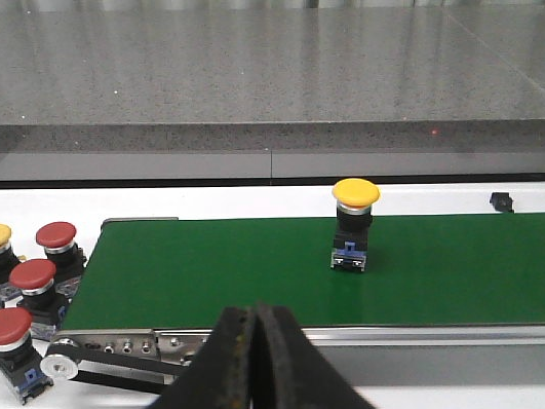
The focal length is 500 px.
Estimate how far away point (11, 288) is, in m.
0.520
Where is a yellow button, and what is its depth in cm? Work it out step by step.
Pixel: (357, 192)
Edge pixels: (333, 192), (379, 192)
Size in the image = 379 - 333 = 46 px
Real size ≈ 3.7 cm
Distance = focal length × real size / size in the image = 500 × 3.7 / 46 = 40.2 cm
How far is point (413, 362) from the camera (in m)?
0.449
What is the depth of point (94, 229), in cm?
62.8
